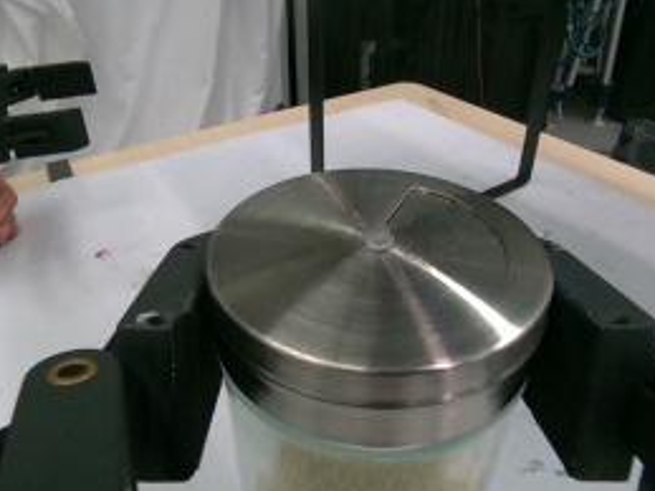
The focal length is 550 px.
- the surface at x=238, y=92 camera depth: 67.5 inches
- distance camera to the steel lid @ x=380, y=272: 3.2 inches
- distant one of the surface at x=608, y=272, the surface at x=357, y=127: the surface at x=357, y=127
- the jar @ x=380, y=355 vs the surface at x=137, y=137 farther: the surface at x=137, y=137
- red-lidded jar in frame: no
